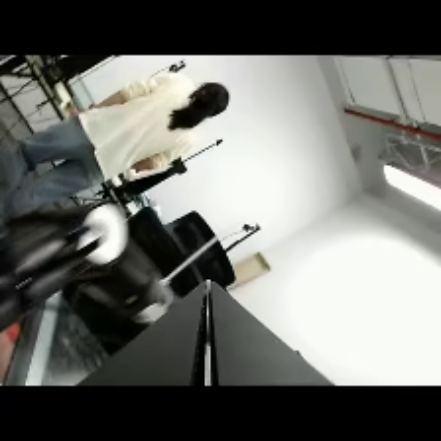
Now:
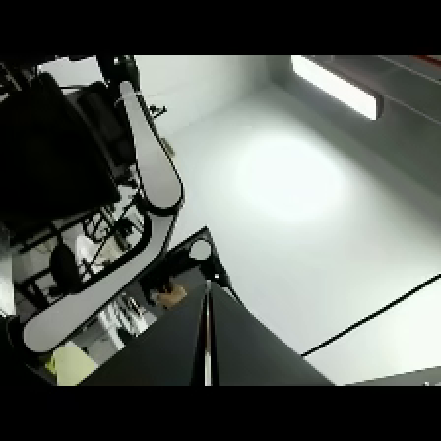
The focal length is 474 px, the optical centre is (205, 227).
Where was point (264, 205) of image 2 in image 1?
[366, 318]
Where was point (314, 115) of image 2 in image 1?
[412, 223]
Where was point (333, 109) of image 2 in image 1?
[433, 216]
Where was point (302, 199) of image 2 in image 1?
[407, 312]
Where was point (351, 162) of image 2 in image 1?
out of view
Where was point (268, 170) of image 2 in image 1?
[368, 281]
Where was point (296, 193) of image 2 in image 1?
[400, 305]
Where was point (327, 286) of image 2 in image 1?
out of view
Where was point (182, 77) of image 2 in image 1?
[274, 195]
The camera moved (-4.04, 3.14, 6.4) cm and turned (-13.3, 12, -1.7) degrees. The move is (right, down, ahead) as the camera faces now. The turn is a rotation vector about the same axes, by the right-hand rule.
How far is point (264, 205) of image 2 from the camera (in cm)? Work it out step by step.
In image 1: (366, 318)
Lens distortion: small
With the camera's turn undone = (366, 318) rotated by (13.3, -12, 1.7) degrees = (258, 208)
Disparity in x = 258 - 264 = -6 px, too small to triangulate
Estimated depth: about 392.4 cm
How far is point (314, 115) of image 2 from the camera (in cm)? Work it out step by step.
In image 1: (412, 223)
Lens distortion: small
With the camera's turn undone = (412, 223) rotated by (13.3, -12, 1.7) degrees = (307, 119)
Disparity in x = 307 - 314 = -7 px, too small to triangulate
Estimated depth: about 444.6 cm
